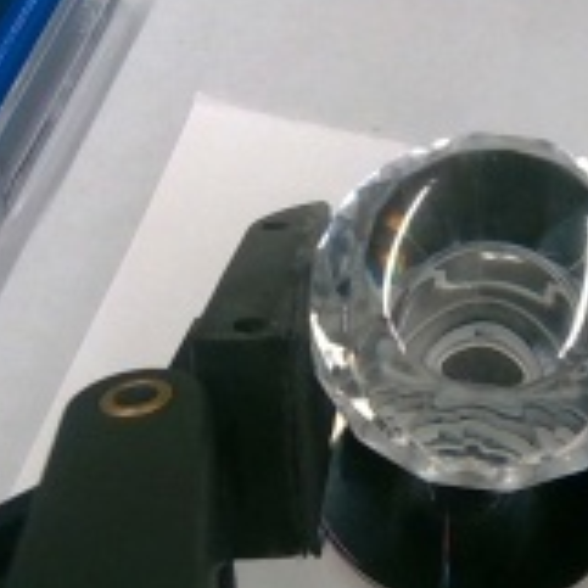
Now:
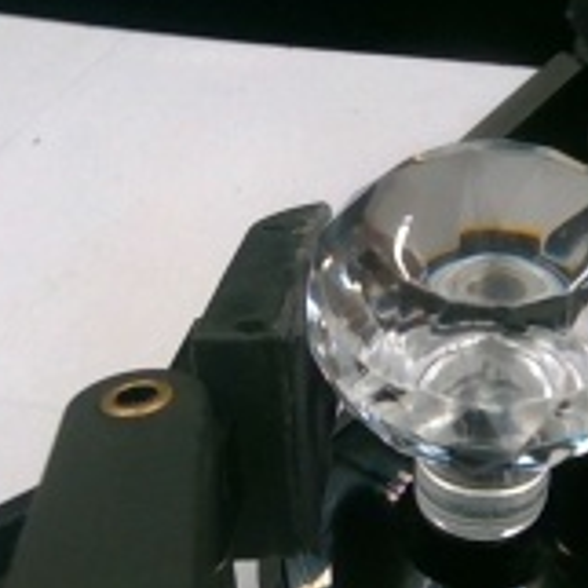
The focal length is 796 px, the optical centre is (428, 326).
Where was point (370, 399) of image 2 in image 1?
moved
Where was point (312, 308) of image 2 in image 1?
moved
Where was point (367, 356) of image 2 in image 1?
moved
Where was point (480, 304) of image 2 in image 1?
moved
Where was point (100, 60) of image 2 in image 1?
out of view
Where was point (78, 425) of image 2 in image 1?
on the gripper
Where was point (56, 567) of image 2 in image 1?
on the gripper
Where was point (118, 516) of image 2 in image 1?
on the gripper
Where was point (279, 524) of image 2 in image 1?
on the gripper
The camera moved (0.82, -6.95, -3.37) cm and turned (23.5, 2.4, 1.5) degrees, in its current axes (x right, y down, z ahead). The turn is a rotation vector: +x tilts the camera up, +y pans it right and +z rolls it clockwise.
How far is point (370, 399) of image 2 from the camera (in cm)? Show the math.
In image 1: it moved, so can't triangulate
Depth ≈ 8.2 cm
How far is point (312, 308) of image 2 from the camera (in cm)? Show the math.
In image 1: it moved, so can't triangulate
Depth ≈ 8.7 cm
